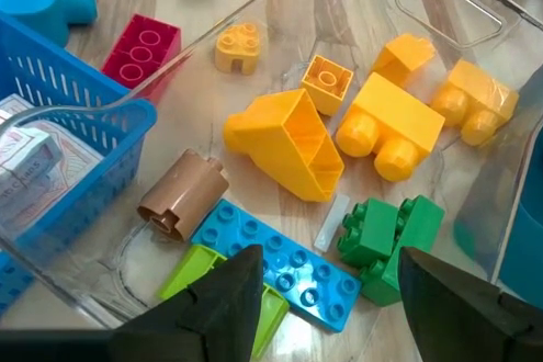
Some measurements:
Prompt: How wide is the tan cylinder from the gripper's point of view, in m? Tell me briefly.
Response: The tan cylinder: about 0.030m.

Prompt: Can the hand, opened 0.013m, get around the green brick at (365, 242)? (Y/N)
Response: N

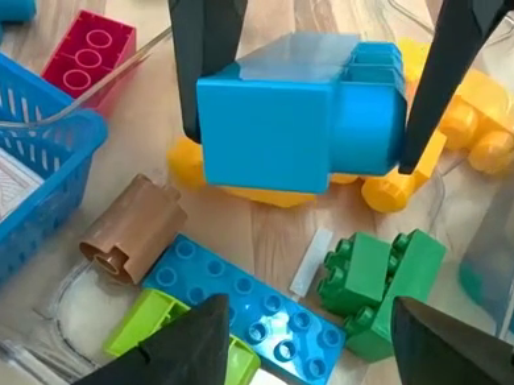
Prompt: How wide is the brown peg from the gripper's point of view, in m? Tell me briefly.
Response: The brown peg: about 0.030m.

